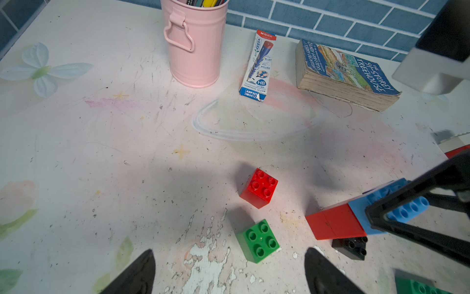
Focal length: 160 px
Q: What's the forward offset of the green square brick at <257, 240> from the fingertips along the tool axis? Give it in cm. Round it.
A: 6
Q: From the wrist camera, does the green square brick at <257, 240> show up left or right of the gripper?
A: right
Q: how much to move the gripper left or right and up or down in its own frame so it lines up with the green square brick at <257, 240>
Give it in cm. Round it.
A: right 3 / down 7
